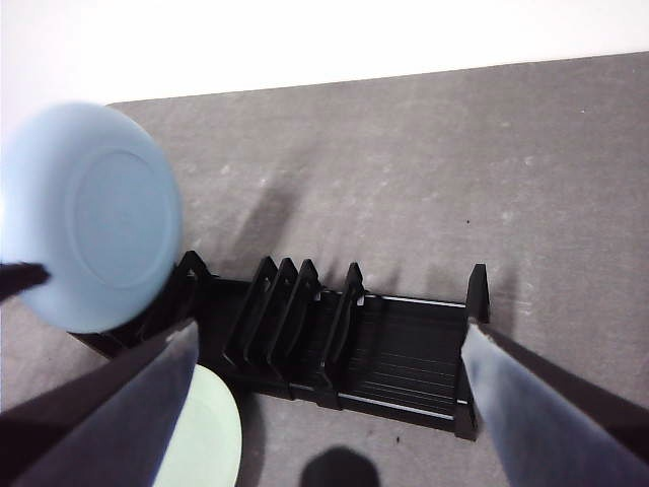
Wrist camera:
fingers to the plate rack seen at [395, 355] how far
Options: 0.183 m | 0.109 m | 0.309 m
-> 0.309 m
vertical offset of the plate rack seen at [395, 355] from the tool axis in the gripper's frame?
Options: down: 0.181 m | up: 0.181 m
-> down: 0.181 m
